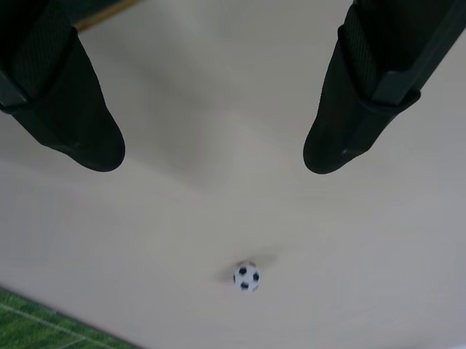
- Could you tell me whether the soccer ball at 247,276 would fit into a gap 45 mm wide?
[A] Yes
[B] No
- [A]
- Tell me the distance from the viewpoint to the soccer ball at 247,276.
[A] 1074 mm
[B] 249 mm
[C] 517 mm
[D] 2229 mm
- [B]
